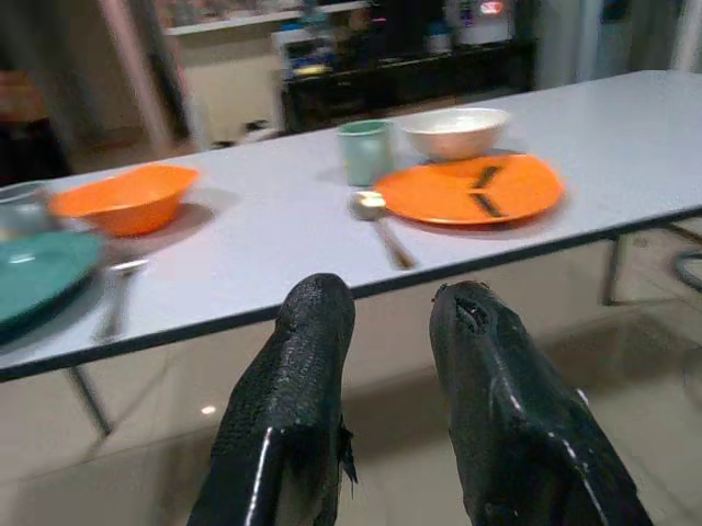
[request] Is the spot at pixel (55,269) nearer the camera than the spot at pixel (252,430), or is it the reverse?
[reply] The spot at pixel (252,430).
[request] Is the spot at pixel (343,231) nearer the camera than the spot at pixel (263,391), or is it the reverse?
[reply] The spot at pixel (263,391).
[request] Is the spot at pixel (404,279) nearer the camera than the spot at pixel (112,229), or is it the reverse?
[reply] The spot at pixel (404,279).
